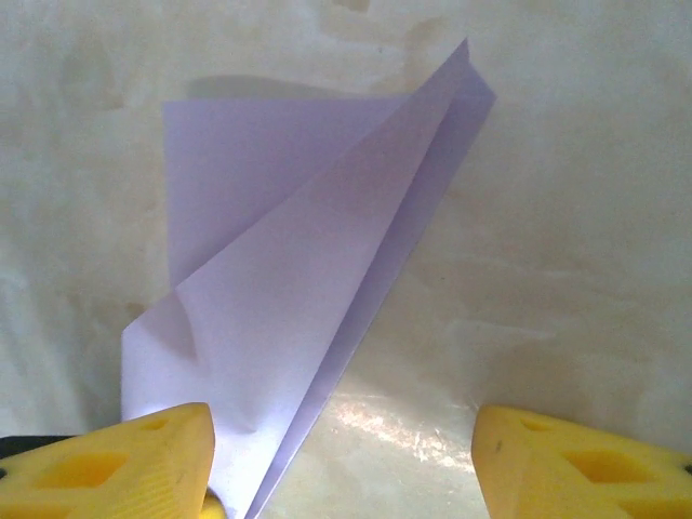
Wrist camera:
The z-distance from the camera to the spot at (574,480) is sixty millimetres.
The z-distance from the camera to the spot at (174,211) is one hundred thirty millimetres.
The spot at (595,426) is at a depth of eighty-three millimetres.
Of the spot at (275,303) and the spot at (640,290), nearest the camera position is the spot at (640,290).
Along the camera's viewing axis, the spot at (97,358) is one hundred fifty-eight millimetres out.
